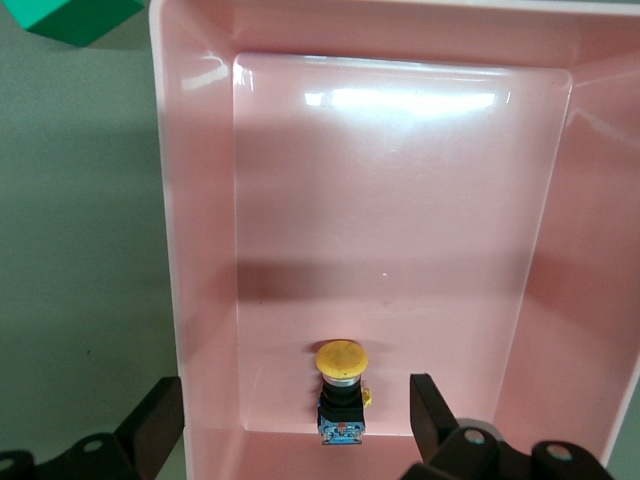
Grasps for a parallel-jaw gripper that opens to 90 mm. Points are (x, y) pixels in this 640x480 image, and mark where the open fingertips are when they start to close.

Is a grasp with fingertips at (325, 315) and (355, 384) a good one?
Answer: No

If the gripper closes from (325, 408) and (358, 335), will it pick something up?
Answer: No

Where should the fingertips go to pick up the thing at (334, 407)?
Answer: [[306, 386], [382, 385]]

